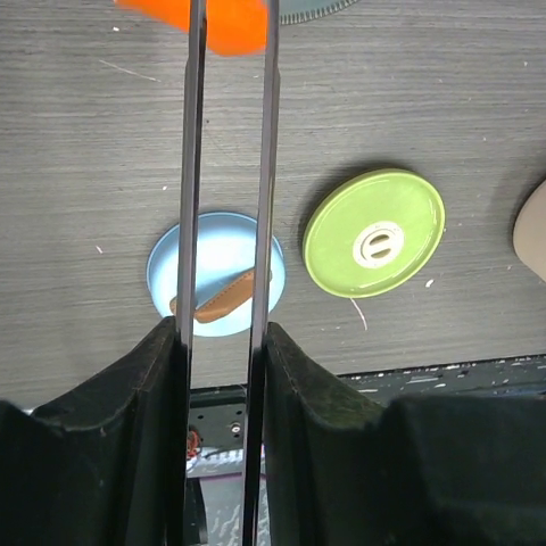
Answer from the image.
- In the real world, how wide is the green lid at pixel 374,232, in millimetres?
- Approximately 112 millimetres
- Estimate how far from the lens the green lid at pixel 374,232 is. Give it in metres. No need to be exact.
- Approximately 0.35 metres
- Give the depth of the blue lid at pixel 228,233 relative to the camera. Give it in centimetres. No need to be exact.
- Approximately 32 centimetres
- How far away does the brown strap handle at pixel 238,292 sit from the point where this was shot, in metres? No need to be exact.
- Approximately 0.34 metres
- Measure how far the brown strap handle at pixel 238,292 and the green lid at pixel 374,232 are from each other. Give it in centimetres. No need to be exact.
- Approximately 12 centimetres
